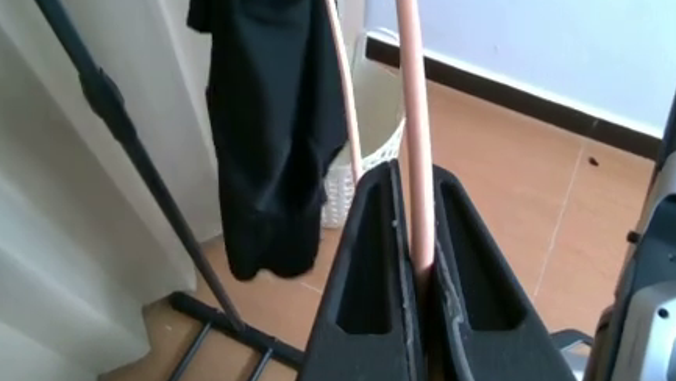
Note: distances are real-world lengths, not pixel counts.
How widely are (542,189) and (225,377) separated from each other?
1020 millimetres

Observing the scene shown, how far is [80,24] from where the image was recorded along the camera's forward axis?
0.803m

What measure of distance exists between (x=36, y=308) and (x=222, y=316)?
457 millimetres

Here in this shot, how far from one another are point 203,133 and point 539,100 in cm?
106.4

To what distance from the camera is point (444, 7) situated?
1.536 m

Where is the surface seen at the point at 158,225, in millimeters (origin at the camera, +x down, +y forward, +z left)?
(74, 1091, 372)

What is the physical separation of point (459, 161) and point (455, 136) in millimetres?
103

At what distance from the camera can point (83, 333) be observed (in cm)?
101.4

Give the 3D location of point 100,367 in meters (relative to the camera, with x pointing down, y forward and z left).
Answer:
(0.396, 1.162, 0.527)

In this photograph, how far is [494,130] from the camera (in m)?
1.631

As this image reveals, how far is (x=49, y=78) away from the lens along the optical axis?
0.718m

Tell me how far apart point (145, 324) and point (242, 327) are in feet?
0.848

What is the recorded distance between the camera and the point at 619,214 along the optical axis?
1429 millimetres

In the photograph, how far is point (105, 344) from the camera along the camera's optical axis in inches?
42.82

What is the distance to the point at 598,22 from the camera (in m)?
1.335

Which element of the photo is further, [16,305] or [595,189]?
[595,189]

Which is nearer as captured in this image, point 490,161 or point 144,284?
point 144,284

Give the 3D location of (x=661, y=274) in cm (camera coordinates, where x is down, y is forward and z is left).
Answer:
(6.5, 37.7, -25.0)

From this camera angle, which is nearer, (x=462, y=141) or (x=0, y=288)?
(x=0, y=288)

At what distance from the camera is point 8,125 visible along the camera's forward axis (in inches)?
29.03

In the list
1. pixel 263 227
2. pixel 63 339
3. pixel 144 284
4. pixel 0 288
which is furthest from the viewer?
pixel 144 284

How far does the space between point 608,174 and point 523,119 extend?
31.6 centimetres

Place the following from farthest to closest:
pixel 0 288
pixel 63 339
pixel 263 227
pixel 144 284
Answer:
pixel 144 284 > pixel 63 339 > pixel 0 288 > pixel 263 227
